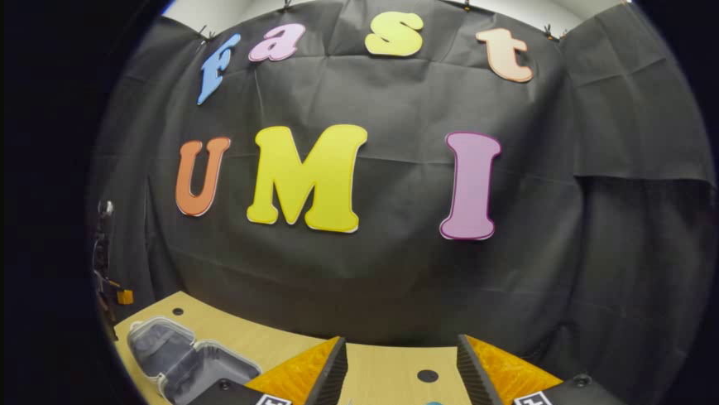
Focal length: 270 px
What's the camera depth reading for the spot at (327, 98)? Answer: 0.740 m from the camera.
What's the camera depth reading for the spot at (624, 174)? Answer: 0.499 m from the camera.
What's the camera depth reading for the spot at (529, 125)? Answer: 0.653 m from the camera.
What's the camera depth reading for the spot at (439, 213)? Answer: 0.680 m from the camera.
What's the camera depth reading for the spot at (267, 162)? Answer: 0.763 m from the camera.
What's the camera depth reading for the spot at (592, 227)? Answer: 0.614 m from the camera.
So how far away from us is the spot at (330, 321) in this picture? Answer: About 0.743 m from the camera.
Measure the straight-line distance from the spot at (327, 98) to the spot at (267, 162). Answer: ~0.269 m
